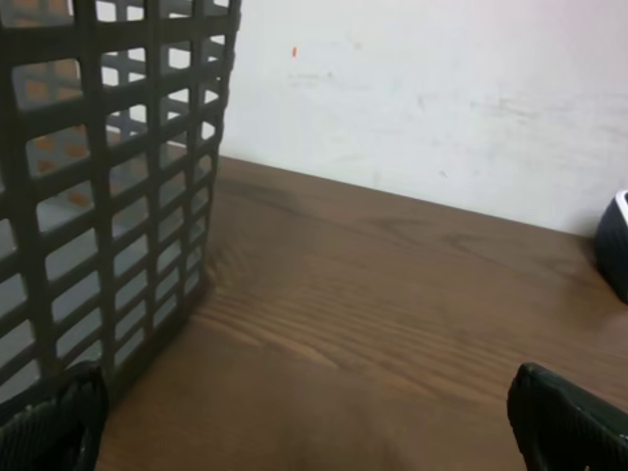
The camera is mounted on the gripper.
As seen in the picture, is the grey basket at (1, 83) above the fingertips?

Yes.

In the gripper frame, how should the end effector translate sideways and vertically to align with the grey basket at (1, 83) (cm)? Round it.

Left by 9 cm, up by 6 cm.

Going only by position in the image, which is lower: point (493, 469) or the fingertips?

Point (493, 469).

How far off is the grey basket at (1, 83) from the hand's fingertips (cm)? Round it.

About 12 cm.

